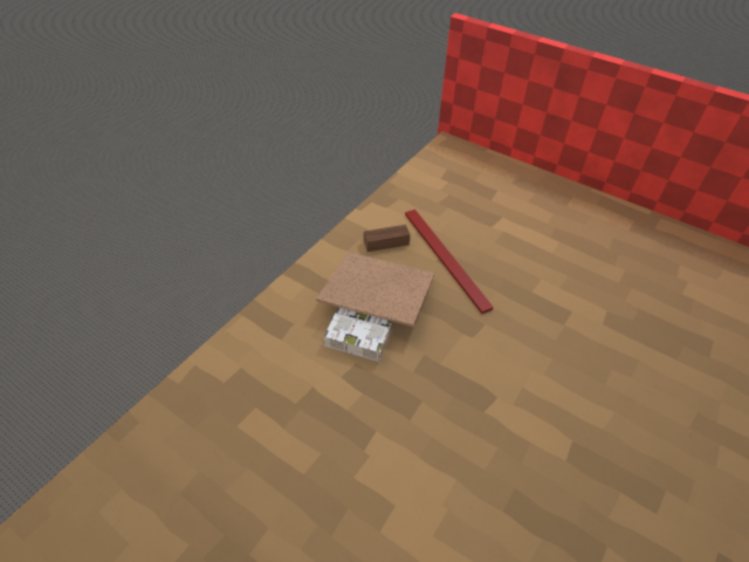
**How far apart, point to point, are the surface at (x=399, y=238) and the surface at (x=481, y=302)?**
7.7 inches.

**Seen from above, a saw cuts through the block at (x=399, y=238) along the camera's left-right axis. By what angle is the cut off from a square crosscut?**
75°.

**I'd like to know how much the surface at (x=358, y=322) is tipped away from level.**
0°.

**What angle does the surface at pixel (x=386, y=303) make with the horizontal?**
13°.

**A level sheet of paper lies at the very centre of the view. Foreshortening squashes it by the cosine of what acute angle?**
42°.

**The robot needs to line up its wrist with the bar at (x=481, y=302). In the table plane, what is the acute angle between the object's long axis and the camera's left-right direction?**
65°.

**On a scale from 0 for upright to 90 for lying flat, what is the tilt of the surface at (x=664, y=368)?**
90°.

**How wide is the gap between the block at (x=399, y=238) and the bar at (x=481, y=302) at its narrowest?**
1.0 inches.

